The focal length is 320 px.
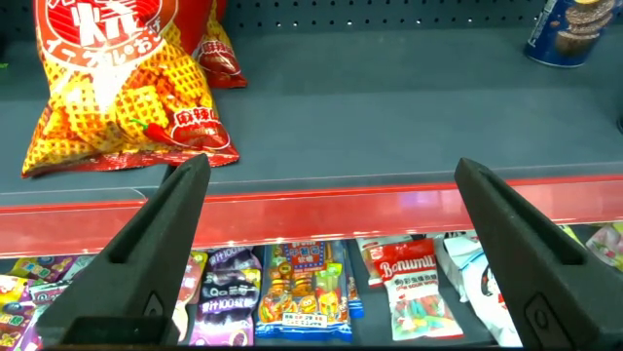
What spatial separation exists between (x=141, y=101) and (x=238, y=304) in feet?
1.41

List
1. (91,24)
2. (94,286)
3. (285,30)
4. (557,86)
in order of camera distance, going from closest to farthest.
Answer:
(94,286)
(91,24)
(557,86)
(285,30)

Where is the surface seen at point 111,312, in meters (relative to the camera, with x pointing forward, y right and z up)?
(0.064, -0.040, -0.027)

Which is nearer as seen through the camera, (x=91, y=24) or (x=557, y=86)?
(x=91, y=24)

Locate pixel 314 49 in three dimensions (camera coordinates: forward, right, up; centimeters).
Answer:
(41.7, 0.6, 17.1)

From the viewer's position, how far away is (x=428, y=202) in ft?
0.80

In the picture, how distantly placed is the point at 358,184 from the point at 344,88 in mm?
142

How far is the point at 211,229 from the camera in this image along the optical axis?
242 millimetres

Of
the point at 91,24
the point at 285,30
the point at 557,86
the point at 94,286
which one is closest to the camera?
the point at 94,286

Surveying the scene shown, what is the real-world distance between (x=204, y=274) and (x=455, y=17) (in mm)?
601

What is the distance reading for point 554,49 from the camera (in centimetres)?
36.9

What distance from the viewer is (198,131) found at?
0.813 feet

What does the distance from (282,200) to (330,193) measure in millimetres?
36

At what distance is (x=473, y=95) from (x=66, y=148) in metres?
0.37

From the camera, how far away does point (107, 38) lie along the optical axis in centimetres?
22.4

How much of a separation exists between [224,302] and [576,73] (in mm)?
609

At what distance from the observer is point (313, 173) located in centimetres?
24.9

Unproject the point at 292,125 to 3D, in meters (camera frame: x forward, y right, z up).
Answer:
(0.296, -0.017, 0.051)

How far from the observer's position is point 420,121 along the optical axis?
29.9 centimetres

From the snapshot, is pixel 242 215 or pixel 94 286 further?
pixel 242 215

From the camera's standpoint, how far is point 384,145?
0.27 m

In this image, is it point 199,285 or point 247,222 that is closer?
point 247,222

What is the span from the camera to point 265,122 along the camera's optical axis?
30.1 centimetres
